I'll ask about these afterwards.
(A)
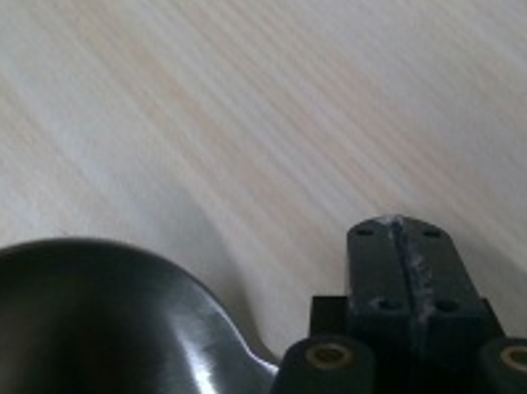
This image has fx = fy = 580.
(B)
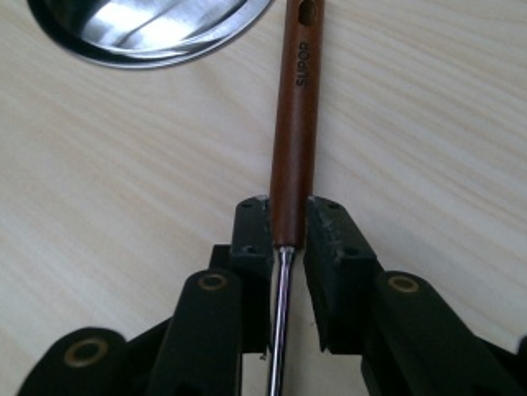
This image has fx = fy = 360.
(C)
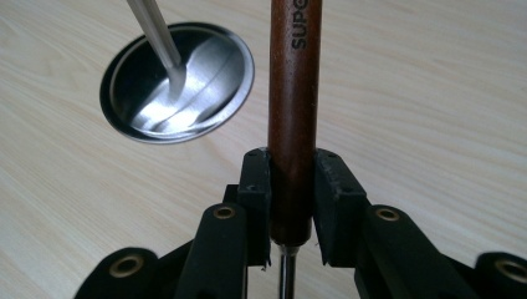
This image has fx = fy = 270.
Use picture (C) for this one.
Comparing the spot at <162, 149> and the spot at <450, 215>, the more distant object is the spot at <162, 149>.
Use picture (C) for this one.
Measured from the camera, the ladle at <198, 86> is 0.247 metres away.
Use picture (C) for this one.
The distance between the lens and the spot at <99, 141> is 0.235 metres.
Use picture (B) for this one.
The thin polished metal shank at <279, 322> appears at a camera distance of 0.115 metres.
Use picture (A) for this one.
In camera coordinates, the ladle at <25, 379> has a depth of 0.102 metres.
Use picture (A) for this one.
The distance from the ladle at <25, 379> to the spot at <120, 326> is 0.019 metres.
